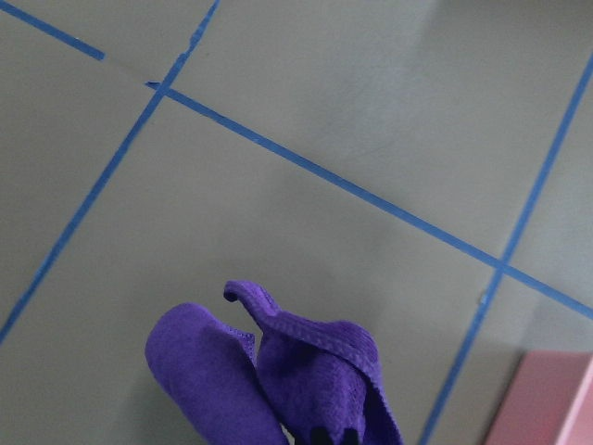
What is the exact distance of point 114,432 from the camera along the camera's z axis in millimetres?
397

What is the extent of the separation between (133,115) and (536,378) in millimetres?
468

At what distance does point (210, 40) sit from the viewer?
0.464 meters

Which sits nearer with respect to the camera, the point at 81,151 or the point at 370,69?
the point at 81,151

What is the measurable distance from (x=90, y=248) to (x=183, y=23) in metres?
0.259

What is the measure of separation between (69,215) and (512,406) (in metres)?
0.467

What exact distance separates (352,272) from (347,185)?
9.0 cm

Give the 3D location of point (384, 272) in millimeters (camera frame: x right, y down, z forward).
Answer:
(89, 52, 435)

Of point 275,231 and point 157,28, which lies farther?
point 157,28

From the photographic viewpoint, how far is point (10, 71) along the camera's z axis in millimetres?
445

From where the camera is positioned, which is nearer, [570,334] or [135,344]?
[135,344]

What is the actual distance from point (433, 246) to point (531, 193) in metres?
0.125

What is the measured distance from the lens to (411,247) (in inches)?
17.36

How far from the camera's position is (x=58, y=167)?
43.2 centimetres

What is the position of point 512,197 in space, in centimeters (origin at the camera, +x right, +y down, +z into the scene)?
(22.9, -2.6, 45.7)

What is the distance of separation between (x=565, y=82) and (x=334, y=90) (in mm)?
265

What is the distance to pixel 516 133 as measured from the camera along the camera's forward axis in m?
0.468

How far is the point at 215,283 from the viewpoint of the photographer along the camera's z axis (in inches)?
16.61

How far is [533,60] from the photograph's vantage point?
0.484m

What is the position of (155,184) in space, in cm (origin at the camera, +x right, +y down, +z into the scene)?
(-14.5, -3.8, 43.5)

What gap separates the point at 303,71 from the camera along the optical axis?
46.5 cm
